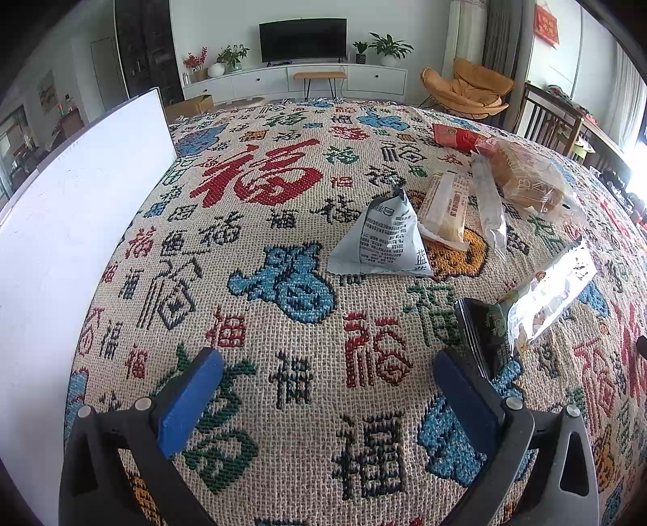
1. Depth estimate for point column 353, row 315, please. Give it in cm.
12.8 cm.
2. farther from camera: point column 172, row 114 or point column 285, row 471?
Point column 172, row 114.
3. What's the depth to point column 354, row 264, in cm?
14.1 cm.
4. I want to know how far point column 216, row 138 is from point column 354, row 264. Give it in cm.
28.3 cm.
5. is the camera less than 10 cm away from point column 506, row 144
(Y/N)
N.
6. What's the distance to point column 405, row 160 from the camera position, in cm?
22.7 cm.
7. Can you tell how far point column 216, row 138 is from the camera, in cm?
27.8 cm.
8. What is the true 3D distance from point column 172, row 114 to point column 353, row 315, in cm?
282.6 cm.
